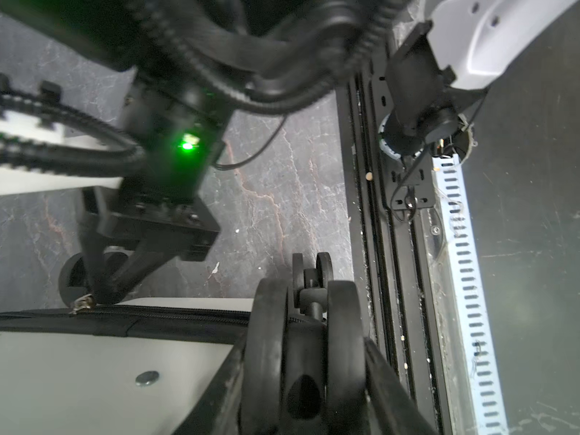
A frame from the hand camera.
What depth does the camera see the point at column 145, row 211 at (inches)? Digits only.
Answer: 5.9
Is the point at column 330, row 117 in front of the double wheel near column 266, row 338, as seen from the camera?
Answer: no
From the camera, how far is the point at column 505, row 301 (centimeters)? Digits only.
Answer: 30.9
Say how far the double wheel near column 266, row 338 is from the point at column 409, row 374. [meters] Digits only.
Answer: 0.319
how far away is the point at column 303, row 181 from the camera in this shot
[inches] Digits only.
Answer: 14.1
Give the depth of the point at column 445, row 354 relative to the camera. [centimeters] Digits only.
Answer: 30.2
